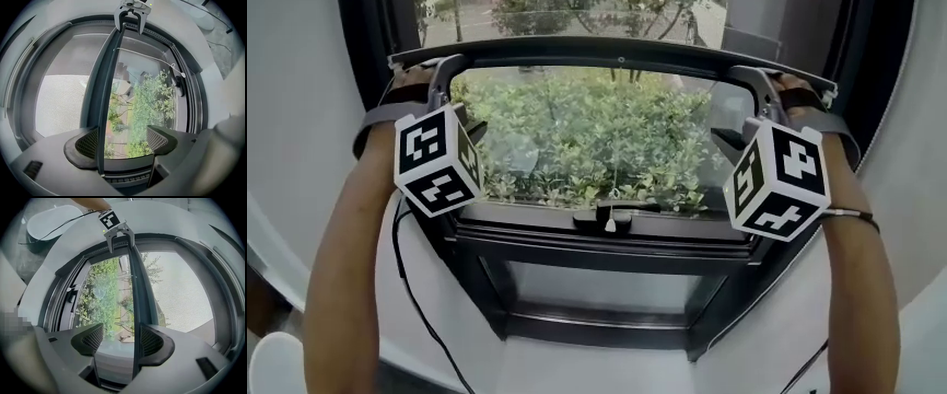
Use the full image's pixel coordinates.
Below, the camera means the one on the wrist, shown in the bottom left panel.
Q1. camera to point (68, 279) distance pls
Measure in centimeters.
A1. Point (68, 279) sits about 25.4 cm away.

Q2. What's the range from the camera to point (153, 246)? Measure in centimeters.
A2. Looks like 29.1 cm.

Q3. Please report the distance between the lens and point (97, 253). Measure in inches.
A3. Close to 14.7 in.

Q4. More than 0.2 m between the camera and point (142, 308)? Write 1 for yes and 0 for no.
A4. 0

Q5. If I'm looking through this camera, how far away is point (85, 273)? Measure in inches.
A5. Roughly 14.0 in from the viewpoint.

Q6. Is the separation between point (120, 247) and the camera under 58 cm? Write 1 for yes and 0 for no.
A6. 1

